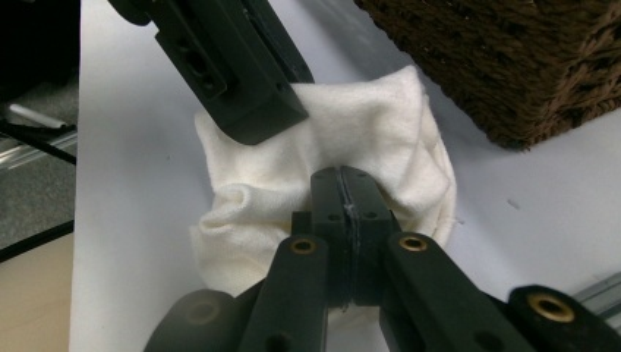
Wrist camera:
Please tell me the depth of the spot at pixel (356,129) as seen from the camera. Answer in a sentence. From the lens, the spot at pixel (356,129) is about 3.3 inches away.
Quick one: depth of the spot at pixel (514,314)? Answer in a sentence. Along the camera's viewing axis, the spot at pixel (514,314) is 1.8 inches out.
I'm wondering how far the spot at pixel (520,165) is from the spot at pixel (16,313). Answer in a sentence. Between the spot at pixel (16,313) and the spot at pixel (520,165), the distance is 12.7 inches.
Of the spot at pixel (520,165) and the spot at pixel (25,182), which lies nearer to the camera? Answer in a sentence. In the depth comparison of the spot at pixel (520,165) and the spot at pixel (25,182), the closer one is the spot at pixel (520,165).
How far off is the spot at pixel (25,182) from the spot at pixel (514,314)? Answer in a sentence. In the real scene, the spot at pixel (514,314) and the spot at pixel (25,182) are separated by 57.5 inches, point to point.
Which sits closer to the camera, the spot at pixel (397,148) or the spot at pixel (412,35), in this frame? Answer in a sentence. Checking the spot at pixel (397,148) against the spot at pixel (412,35), the one with less depth is the spot at pixel (397,148).
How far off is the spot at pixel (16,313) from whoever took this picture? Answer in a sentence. Judging by eye, the spot at pixel (16,313) is 8.7 inches from the camera.
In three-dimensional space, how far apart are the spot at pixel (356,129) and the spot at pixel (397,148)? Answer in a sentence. A string stretched from the spot at pixel (356,129) to the spot at pixel (397,148) would measure 0.5 inches.
